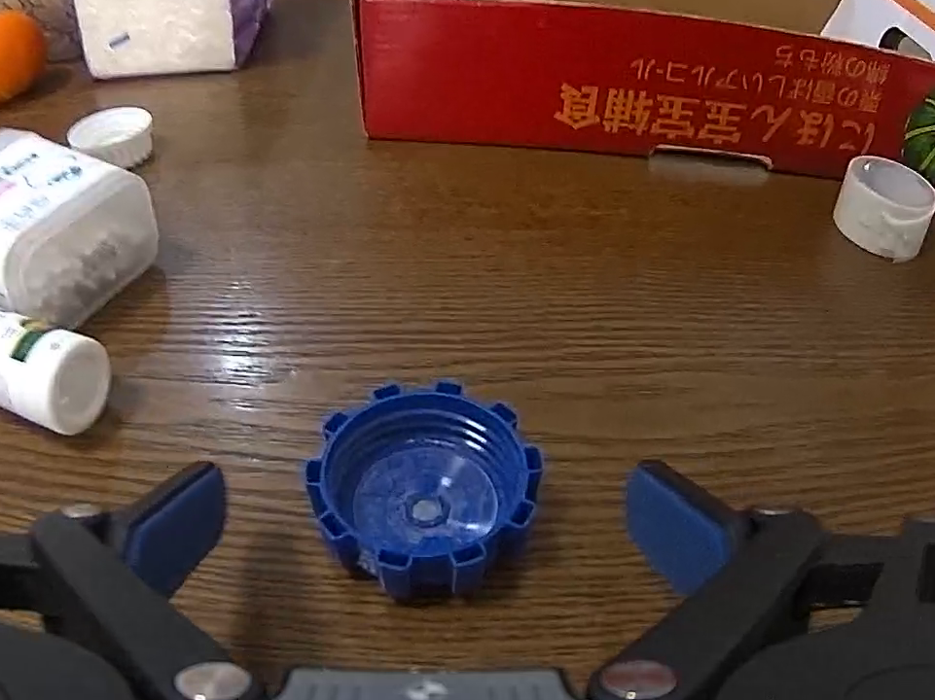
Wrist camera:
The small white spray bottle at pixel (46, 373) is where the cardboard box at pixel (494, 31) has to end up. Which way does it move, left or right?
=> Left.
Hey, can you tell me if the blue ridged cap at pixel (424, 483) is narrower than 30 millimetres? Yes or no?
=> No.
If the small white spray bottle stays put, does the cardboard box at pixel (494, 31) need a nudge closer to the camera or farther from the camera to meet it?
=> Closer.
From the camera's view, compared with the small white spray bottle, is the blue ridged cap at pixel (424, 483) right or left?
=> Right.
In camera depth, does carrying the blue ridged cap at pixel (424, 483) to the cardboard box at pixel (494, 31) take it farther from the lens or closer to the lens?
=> Farther.
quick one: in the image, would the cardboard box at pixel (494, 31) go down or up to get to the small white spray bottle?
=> Down.
